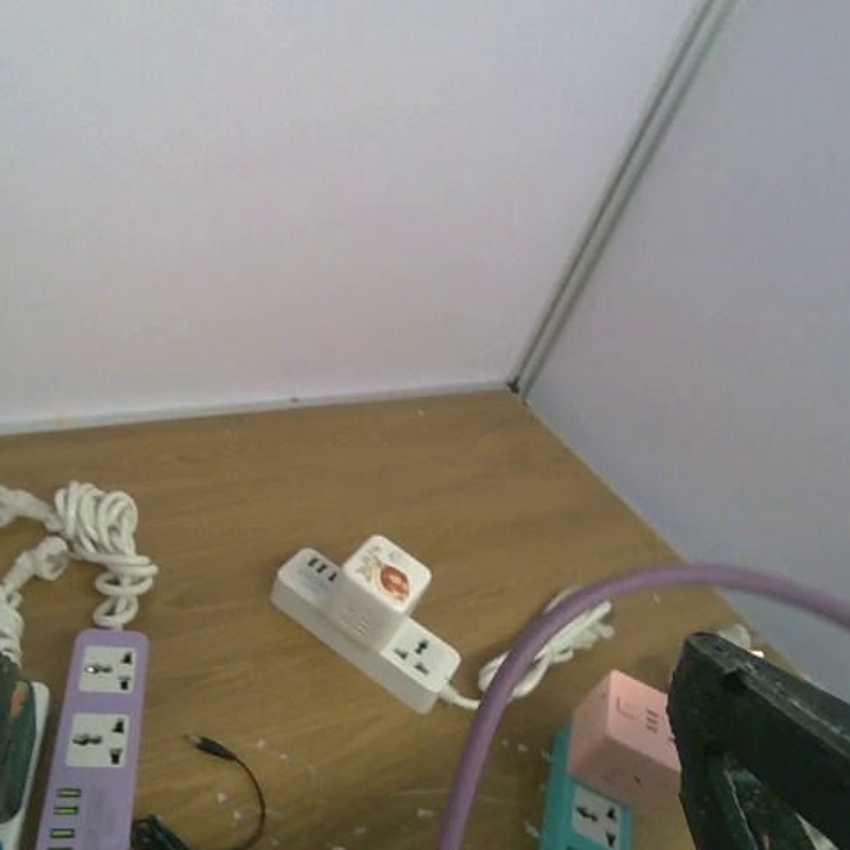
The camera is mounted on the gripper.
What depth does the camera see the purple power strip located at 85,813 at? About 0.389 meters from the camera.
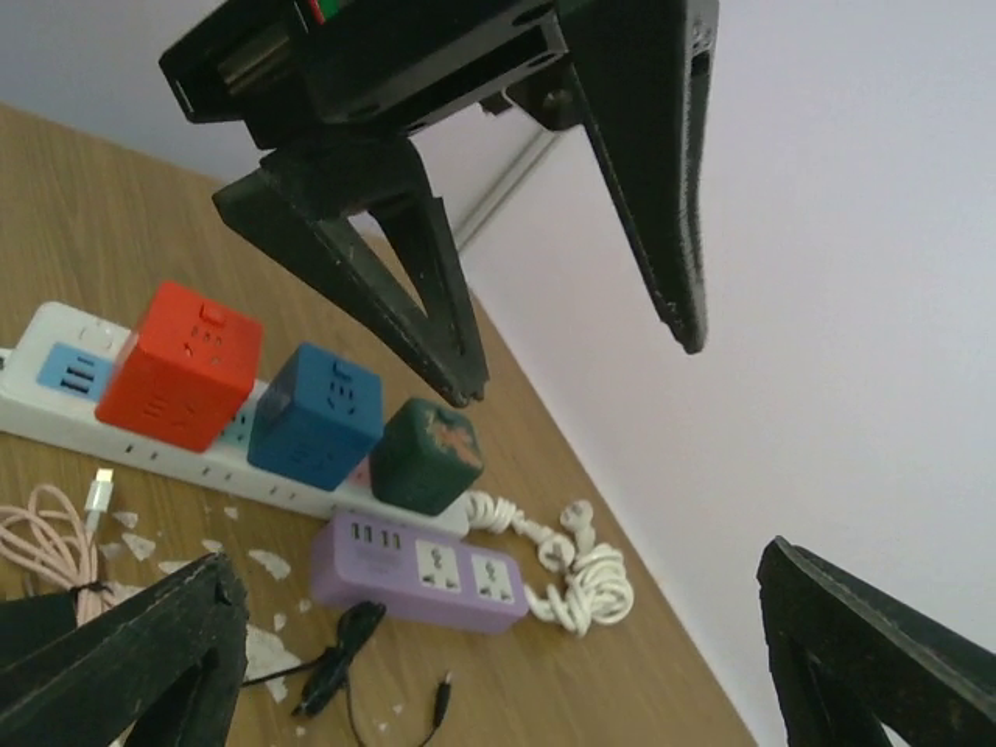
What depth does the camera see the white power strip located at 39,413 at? About 0.302 meters from the camera.
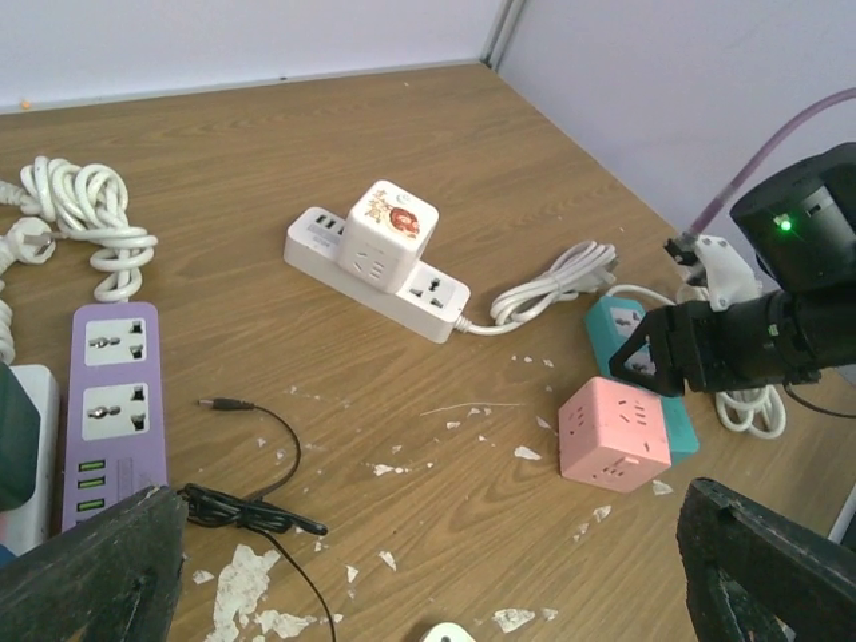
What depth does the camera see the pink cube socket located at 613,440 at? About 0.365 meters from the camera.
